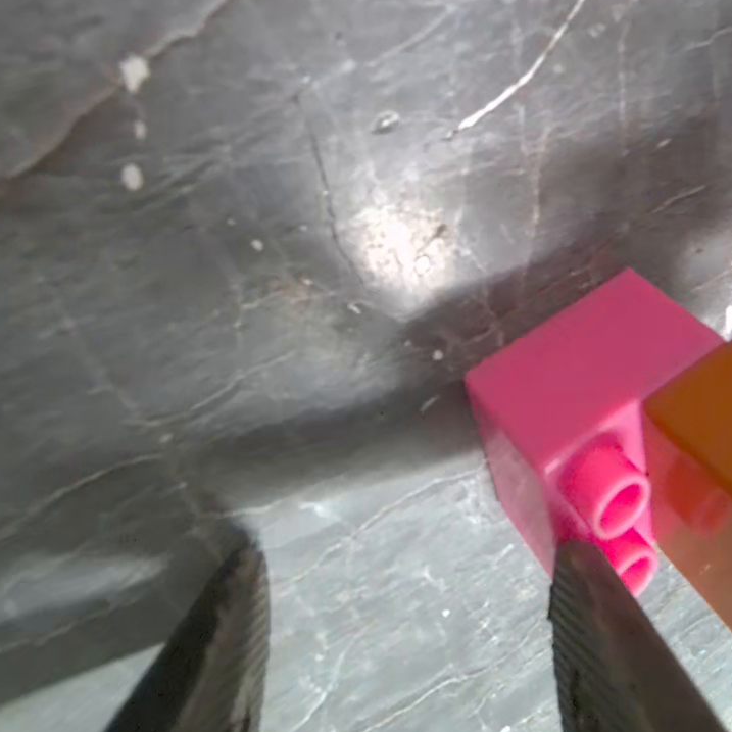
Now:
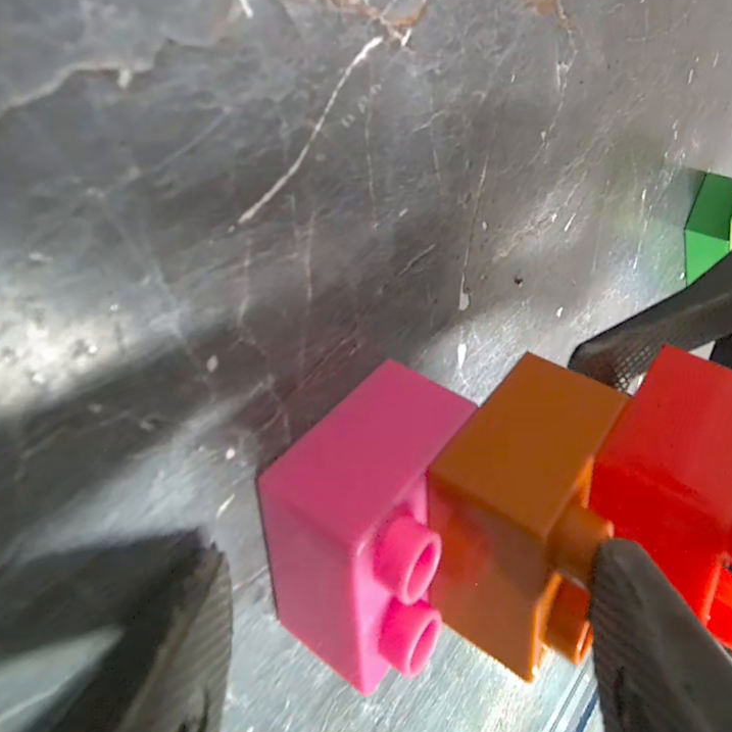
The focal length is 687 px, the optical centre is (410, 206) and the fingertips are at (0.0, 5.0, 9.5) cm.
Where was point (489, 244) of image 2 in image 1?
out of view
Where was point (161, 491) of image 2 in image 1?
[366, 372]
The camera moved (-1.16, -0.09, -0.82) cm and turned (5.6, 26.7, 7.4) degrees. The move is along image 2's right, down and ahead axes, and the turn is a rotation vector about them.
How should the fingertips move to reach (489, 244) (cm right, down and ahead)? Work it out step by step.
Match in image 1: out of view, so can't triangulate
Depth: about 14.5 cm
Right of the camera = (x - centre x) * depth / focal length = (489 - 410) * 14.5 / 687 = 1.7 cm
Down from the camera = (y - centre y) * depth / focal length = (244 - 206) * 14.5 / 687 = 0.8 cm
From the fingertips = (right, down, depth) - fingertips = (1.7, 0.8, 14.5) - (0.0, 5.0, 9.5) = (1.7, -4.2, 5.0) cm
Between the fingers? no
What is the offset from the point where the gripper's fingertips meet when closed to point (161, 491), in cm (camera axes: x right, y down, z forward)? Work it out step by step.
Match in image 1: (366, 372)
Lens distortion: small
Corrected for the turn = (366, 372) rotated by (-5.6, -26.7, -7.4) degrees = (34, 506)
Parallax in x = 34 - 161 = -127 px
Pixels from centre = 34 - 410 = -376 px
Depth = (focal length * move right - pixels from centre * move ahead) / parallax = (687 * (-1.16) - (-376) * (-0.82)) / (-127) = (-796.92 - 308.32) / (-127) = -1105.24 / (-127) = 8.7 cm
Right of the camera: about -3.1 cm
Down from the camera: about 3.4 cm
From the fingertips = (right, down, depth) - fingertips = (-3.1, 3.4, 8.7) - (0.0, 5.0, 9.5) = (-3.1, -1.6, -0.8) cm
Between the fingers? no
